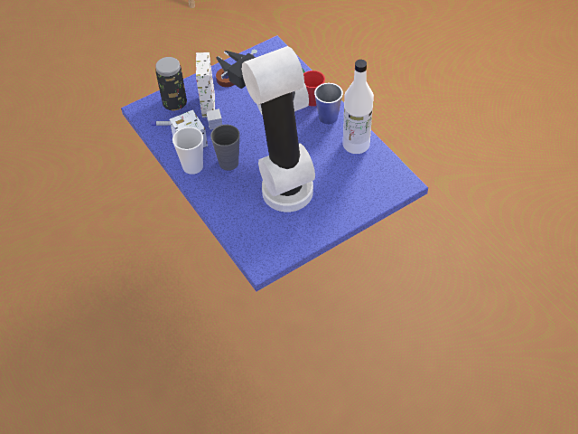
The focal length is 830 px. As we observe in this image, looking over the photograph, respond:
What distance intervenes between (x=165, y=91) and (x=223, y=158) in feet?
0.95

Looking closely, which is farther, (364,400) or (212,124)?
(364,400)

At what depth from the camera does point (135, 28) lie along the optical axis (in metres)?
3.79

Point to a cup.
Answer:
[227, 146]

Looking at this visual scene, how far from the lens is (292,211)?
2180mm

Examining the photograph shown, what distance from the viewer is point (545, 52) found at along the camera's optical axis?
3.62 meters

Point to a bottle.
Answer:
(358, 112)

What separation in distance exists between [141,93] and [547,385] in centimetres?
200.5

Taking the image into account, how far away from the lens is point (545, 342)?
2783 millimetres

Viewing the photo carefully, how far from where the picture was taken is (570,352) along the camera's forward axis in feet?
9.05

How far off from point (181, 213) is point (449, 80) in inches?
50.77

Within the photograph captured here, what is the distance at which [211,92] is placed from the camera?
7.650 feet

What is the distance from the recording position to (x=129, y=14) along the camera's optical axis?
3848mm

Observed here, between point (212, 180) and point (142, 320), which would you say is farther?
point (142, 320)

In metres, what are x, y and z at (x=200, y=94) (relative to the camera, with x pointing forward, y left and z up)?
(2.322, 0.249, 0.343)

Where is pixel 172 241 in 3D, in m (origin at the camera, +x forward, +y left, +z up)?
(3.070, 0.430, -0.092)

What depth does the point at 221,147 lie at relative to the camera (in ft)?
7.17

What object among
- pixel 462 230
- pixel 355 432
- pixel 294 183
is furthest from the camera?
pixel 462 230

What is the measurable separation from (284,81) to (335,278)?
3.891ft
